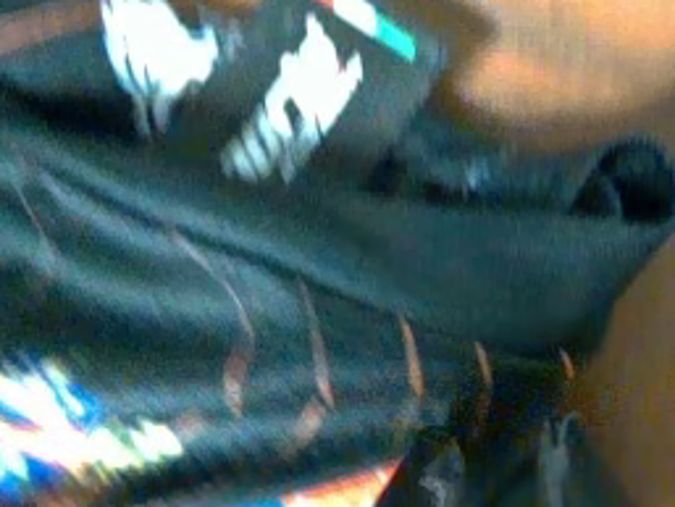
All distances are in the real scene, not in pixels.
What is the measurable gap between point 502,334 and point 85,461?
0.206ft

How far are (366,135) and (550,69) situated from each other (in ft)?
0.101

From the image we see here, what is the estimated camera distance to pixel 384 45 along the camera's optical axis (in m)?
0.127

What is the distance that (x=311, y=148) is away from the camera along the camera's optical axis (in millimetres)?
129

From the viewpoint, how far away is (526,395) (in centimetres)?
11.7

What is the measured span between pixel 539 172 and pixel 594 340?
1.00 inches

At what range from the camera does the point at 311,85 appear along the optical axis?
5.10 inches

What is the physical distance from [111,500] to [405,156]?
6.4 centimetres

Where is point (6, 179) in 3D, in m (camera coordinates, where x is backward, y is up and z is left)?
(-0.142, 0.012, 0.050)

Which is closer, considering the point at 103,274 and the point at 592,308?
the point at 592,308

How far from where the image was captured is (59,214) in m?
0.139

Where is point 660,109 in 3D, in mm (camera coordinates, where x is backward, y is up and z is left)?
(-123, 22, -49)

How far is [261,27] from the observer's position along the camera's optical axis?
0.133 meters

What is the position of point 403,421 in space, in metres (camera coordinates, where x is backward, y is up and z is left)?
(-0.120, -0.023, -0.010)

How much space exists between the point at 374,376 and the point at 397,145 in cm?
3.4

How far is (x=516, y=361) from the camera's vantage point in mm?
117

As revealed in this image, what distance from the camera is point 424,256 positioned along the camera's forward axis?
0.389 feet

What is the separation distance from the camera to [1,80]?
14.7 centimetres

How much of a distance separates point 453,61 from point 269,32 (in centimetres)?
2.9

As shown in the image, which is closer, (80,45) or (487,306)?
(487,306)
